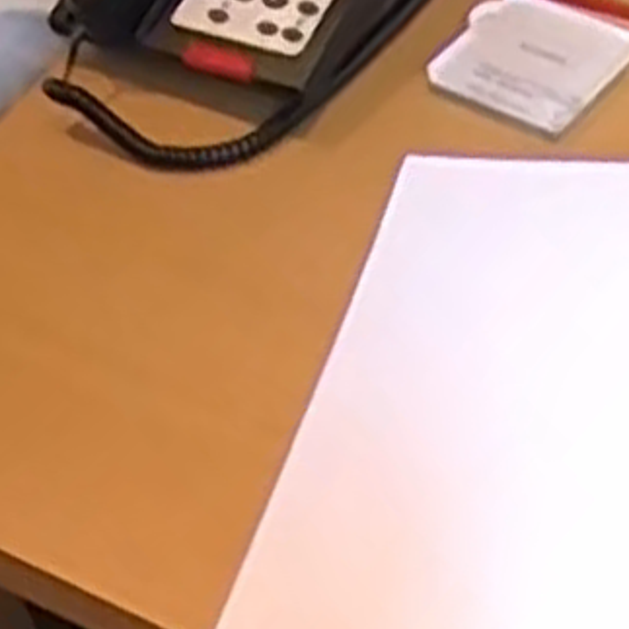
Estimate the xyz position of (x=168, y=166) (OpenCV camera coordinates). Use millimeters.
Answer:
(-75, -75, 741)

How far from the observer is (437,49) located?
0.767 metres

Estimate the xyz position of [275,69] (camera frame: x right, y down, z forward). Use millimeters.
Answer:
(-20, -124, 740)

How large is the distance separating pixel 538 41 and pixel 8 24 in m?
0.320

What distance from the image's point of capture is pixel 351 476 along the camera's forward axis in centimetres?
61.4

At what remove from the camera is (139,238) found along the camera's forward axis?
0.716m

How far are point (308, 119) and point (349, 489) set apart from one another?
22.7 centimetres

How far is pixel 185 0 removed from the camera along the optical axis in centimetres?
77.7

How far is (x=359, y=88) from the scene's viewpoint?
766 millimetres

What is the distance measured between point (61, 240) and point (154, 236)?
0.046 m

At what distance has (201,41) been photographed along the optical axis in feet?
2.555

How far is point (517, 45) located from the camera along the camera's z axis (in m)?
0.757

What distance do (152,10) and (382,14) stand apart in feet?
0.404

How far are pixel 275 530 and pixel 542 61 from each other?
0.997 ft

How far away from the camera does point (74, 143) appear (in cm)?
74.7

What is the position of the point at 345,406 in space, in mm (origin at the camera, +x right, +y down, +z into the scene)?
(14, 41, 635)

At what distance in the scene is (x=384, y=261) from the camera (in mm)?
677
